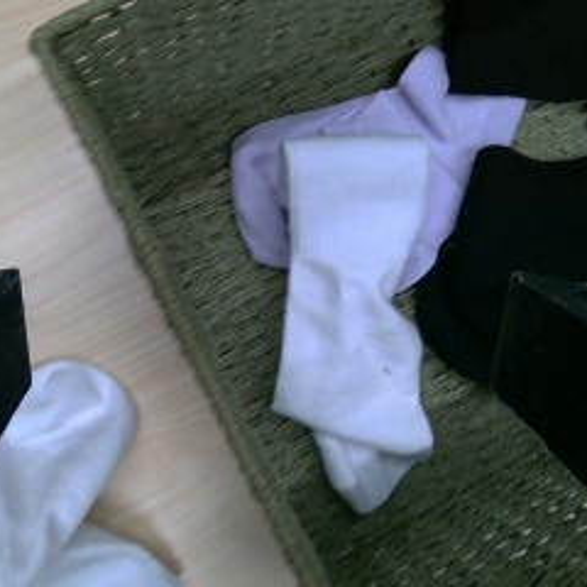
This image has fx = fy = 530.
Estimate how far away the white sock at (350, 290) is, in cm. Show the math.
True span ≈ 18.0 cm
Edge pixels: (348, 137), (354, 509)
Apparent span = √((354 − 348)² + (509 − 137)²) = 372 px
Distance = focal length × true span ÷ apparent span = 530 × 18.0 ÷ 372 = 25.6 cm
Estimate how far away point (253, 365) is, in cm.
28.7
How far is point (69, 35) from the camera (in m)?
0.19
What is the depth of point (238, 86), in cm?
29.4
